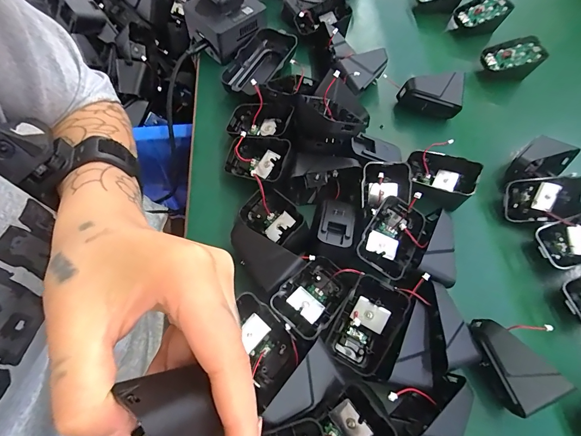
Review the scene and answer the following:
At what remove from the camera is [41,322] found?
22.0 cm

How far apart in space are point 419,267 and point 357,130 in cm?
13.1

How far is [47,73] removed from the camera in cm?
24.0

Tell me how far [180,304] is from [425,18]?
55.8cm

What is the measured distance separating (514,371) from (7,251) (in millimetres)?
333

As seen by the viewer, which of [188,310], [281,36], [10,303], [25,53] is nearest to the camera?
[188,310]

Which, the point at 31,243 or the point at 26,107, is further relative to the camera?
the point at 26,107

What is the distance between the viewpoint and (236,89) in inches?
14.70

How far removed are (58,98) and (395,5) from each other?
48.1 cm

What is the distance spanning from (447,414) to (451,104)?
11.96 inches

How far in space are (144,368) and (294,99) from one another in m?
0.296

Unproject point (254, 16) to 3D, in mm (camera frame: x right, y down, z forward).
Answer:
(-43, -240, 403)

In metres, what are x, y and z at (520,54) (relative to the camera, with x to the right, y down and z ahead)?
(0.294, -0.209, 0.432)

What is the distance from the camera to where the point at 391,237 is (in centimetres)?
30.4

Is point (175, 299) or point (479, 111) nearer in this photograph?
point (175, 299)

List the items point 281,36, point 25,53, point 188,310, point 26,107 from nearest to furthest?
point 188,310
point 25,53
point 26,107
point 281,36

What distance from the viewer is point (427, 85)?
36.9cm

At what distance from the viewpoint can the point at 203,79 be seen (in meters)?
0.403

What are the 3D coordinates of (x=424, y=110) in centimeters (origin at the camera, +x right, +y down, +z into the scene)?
(15.5, -12.5, 39.1)

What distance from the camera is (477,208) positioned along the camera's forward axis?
36.9 cm

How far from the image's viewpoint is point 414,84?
370 millimetres

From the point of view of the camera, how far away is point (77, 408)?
0.116m

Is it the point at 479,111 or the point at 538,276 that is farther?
the point at 479,111
